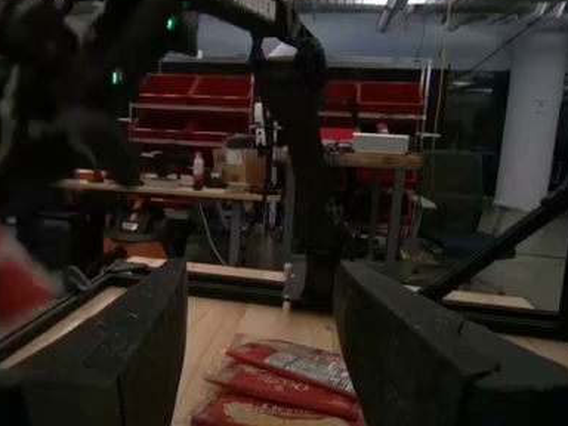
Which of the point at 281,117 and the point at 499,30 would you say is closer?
the point at 281,117

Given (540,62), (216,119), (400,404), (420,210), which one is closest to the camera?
(400,404)

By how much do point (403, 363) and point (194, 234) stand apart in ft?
11.637

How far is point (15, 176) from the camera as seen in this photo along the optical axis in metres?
0.287

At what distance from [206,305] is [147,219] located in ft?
8.225

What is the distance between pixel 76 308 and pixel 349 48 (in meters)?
4.934

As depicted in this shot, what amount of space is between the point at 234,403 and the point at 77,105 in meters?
0.324

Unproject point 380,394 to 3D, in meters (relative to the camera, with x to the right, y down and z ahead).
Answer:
(0.016, 0.031, 0.086)

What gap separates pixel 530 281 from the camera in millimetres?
3594

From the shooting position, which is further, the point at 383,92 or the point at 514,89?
the point at 514,89

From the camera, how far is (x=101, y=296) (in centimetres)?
76.4

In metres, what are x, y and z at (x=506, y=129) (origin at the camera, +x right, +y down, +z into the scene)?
(2.237, -0.853, 5.128)

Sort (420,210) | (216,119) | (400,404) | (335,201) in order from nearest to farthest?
1. (400,404)
2. (335,201)
3. (420,210)
4. (216,119)

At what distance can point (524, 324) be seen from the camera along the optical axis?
0.779 m

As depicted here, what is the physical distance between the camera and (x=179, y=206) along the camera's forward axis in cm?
350.0

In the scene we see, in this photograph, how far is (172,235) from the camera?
323.1 cm

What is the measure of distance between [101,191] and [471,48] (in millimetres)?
4020

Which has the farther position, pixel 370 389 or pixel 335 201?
pixel 335 201

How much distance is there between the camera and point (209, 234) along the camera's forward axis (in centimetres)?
345.7

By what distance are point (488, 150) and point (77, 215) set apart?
4.109 m

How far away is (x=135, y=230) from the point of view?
3053mm

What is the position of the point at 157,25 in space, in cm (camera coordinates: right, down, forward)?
(-8.8, -13.0, 32.1)

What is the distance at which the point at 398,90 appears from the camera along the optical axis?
4.101 metres
